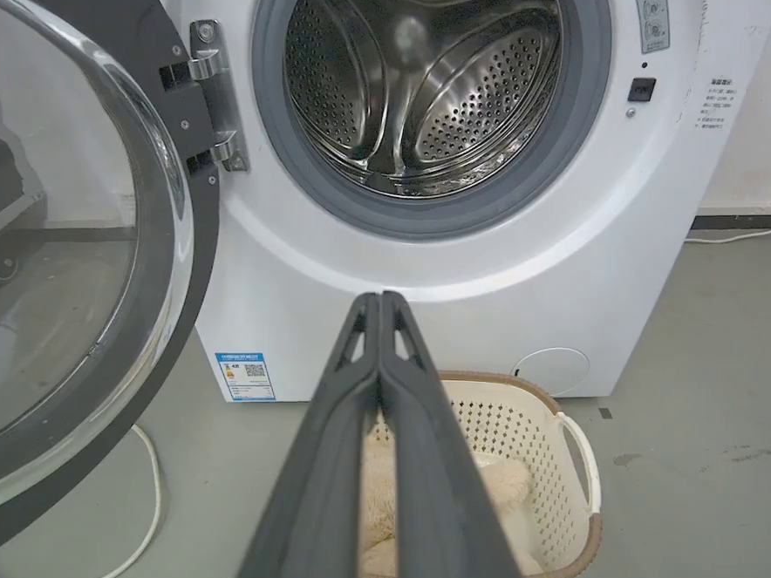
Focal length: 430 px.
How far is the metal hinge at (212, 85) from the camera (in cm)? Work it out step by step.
Real span ≈ 13.9 cm
Edge pixels: (199, 21), (231, 170)
Span in the image = √((231 − 199)² + (170 − 21)²) = 152 px
Distance from the camera = focal length × real span ÷ span in the image = 430 × 13.9 ÷ 152 = 39.3 cm
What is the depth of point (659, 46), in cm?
38.2
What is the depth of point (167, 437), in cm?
66.2
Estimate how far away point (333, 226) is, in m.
0.500
